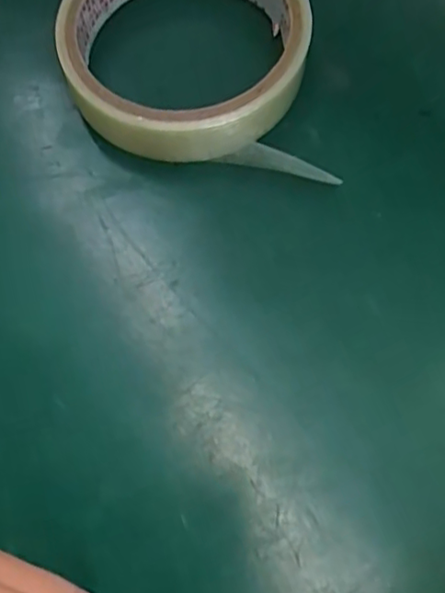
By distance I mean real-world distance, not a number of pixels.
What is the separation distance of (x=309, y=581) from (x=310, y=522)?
0.016 meters

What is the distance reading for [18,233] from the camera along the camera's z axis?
21.7cm

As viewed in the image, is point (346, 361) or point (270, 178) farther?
point (270, 178)

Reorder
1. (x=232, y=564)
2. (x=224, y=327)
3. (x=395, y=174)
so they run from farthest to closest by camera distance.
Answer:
(x=395, y=174)
(x=224, y=327)
(x=232, y=564)

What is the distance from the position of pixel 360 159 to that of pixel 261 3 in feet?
0.261

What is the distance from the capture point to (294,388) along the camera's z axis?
0.197 metres

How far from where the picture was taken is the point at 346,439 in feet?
0.627

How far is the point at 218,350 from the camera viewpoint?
201 millimetres

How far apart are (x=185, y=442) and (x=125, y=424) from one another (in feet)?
0.065

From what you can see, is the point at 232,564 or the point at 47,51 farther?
the point at 47,51

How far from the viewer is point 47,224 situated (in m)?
0.217

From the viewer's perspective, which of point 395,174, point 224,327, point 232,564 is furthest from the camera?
point 395,174

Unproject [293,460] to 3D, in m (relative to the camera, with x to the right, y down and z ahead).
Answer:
(0.022, 0.050, 0.190)

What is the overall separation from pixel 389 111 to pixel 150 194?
0.095 meters

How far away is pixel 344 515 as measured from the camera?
0.605 ft

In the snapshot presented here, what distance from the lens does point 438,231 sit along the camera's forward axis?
0.709ft

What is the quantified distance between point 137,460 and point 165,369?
29mm

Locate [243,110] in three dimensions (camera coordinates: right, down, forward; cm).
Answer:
(0.7, -6.3, 20.9)

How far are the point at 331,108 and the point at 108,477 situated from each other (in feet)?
0.493

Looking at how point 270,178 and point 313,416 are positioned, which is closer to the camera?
point 313,416

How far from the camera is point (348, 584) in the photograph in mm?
178

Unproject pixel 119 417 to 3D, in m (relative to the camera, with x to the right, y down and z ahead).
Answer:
(-0.033, 0.038, 0.195)

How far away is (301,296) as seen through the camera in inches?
8.15
